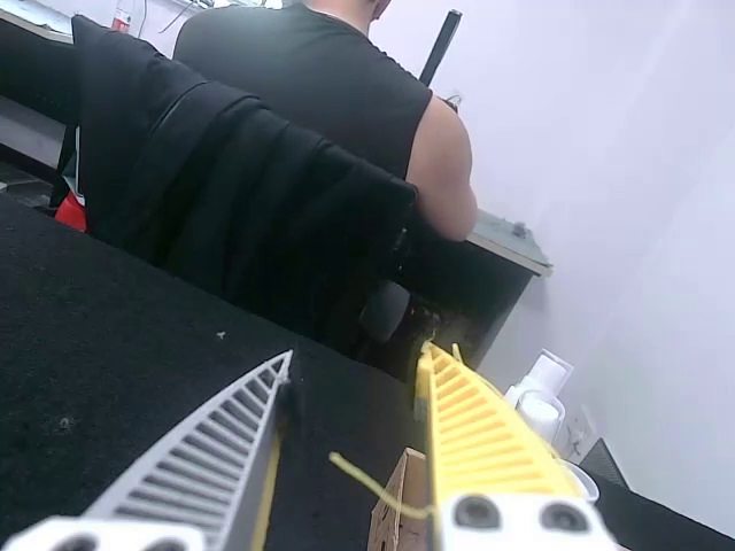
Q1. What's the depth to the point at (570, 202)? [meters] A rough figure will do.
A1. approximately 1.66 m

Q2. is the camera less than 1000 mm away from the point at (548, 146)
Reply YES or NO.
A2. NO

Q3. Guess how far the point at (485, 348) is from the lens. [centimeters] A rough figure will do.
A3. approximately 168 cm

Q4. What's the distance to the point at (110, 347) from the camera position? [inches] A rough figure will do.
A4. approximately 14 in

